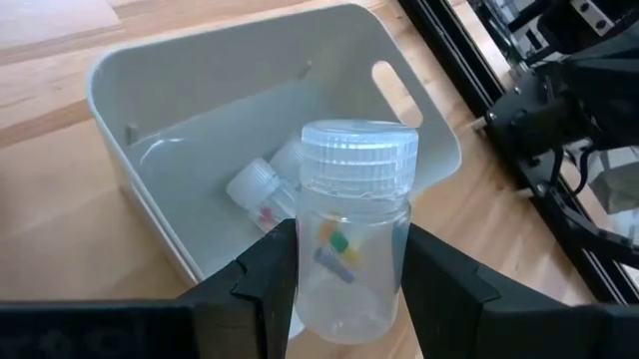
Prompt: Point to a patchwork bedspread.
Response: I can't spot any patchwork bedspread.

Prompt: What is the distance between pixel (593, 132) and pixel (178, 90), measured point to point (cm)?
Response: 42.0 cm

Prompt: Work out which of the ribbed cap at (359, 161) and pixel (79, 171) is closer to the camera.
Response: the ribbed cap at (359, 161)

Prompt: Which lies at a shorter distance from the camera: pixel (69, 72) or pixel (363, 200)?
Response: pixel (363, 200)

